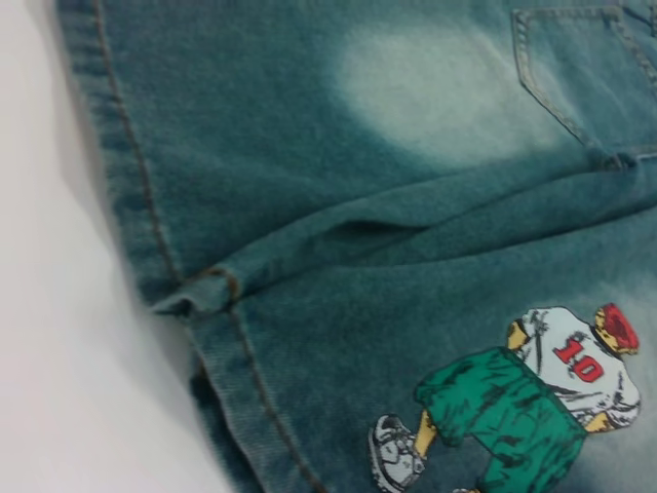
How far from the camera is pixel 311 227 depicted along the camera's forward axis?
0.233 meters

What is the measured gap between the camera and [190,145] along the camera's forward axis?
0.249 meters

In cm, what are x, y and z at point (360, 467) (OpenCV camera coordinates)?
(1.3, 7.3, 21.6)

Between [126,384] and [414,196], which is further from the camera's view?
[414,196]

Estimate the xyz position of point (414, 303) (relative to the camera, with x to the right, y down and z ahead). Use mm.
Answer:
(36, 20, 249)

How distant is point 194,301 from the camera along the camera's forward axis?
20.3 cm

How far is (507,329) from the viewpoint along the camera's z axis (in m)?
0.272

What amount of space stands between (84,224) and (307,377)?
95 millimetres

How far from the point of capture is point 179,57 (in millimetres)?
273

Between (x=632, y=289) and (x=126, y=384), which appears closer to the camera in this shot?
(x=126, y=384)

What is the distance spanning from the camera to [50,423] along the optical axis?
7.42 inches

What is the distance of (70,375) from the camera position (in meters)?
0.197

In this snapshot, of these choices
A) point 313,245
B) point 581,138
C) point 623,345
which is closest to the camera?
point 313,245

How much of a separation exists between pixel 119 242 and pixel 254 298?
0.170 feet

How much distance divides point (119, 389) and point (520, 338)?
16.7 centimetres

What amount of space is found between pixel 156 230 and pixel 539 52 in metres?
0.281

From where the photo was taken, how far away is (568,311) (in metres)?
0.291

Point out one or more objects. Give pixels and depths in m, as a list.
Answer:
- hem (196, 293): 0.204 m
